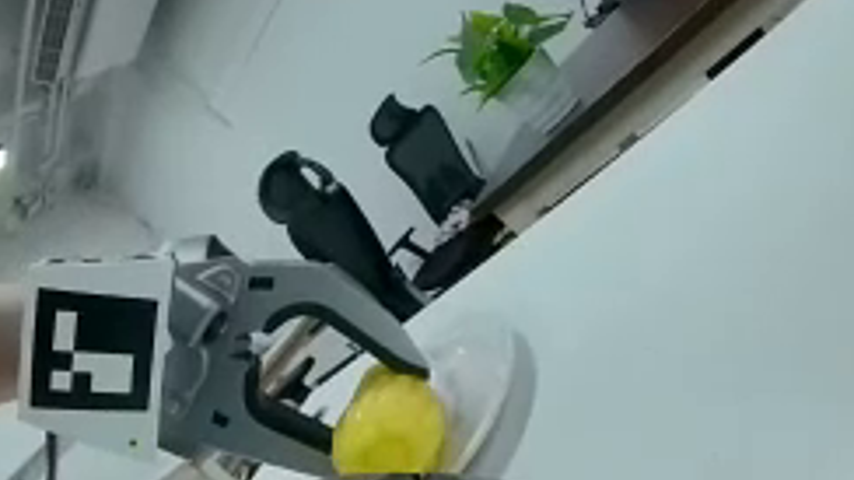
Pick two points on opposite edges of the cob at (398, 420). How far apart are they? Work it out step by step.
Real size ≈ 4.7 cm
Edges: (341, 420), (442, 420)
Size in the image = 442 - 341 = 101 px
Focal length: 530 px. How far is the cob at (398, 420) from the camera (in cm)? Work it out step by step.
Distance from the camera = focal length * real size / size in the image = 530 * 4.7 / 101 = 24.7 cm
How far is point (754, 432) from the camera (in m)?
0.134
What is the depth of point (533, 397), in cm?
25.2
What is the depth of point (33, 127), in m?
3.605
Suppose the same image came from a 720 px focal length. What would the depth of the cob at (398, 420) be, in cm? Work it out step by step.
Distance from the camera = focal length * real size / size in the image = 720 * 4.7 / 101 = 33.5 cm
